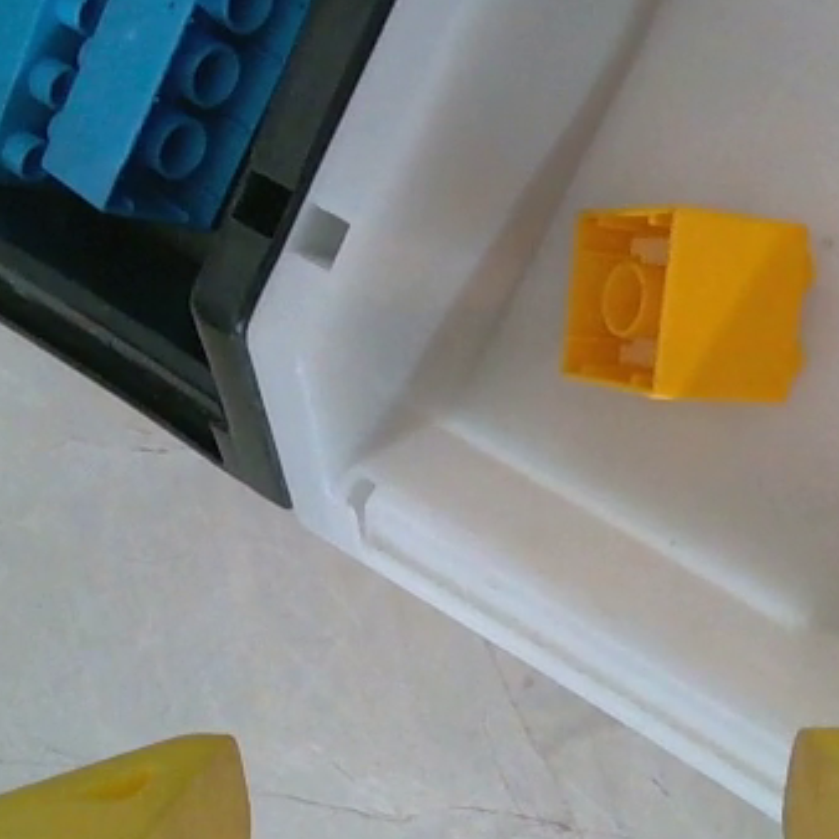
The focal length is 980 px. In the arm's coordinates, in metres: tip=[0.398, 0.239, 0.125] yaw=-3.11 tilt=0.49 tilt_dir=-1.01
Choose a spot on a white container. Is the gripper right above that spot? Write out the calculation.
White container: pixel (559, 621)
Going straight down, the gripper lands at: (618, 613)
Error right in the image ≈ -0.010 m
Error up in the image ≈ -0.002 m
Image right, in the arm's axes = (cos(yaw), sin(yaw)) = (cos(-3.11), sin(-3.11)) = (-1.000, -0.032)
Image up, in the arm's axes = (-sin(yaw), cos(yaw)) = (0.032, -1.000)
Move = error right × image right + error up × image up = -0.010 × (-1.000, -0.032) + (-0.002) × (0.032, -1.000) = (0.010, 0.002) m
Target = tip + move = (0.398, 0.239) + (0.010, 0.002) = (0.408, 0.241) m
Length of the move = √(0.010² + 0.002²) = 0.010 m
Lined up (within 0.02 m)? 0.010 < 0.02, so yes
